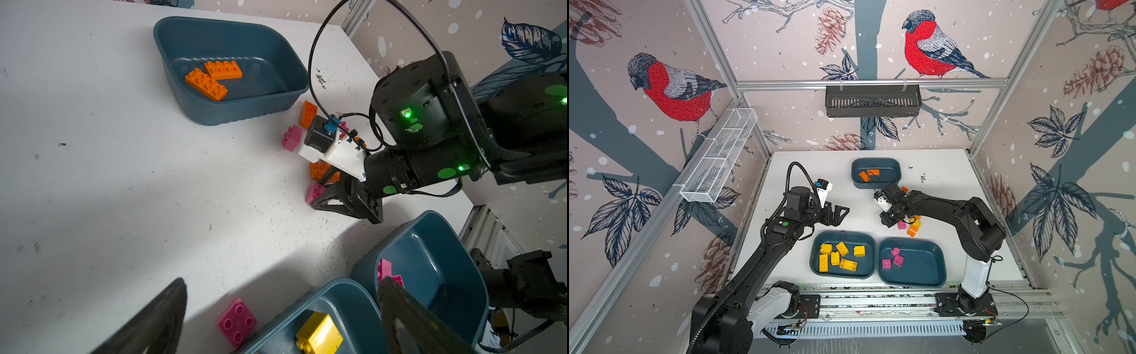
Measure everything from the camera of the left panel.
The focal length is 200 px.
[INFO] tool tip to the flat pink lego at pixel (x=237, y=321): 16 centimetres
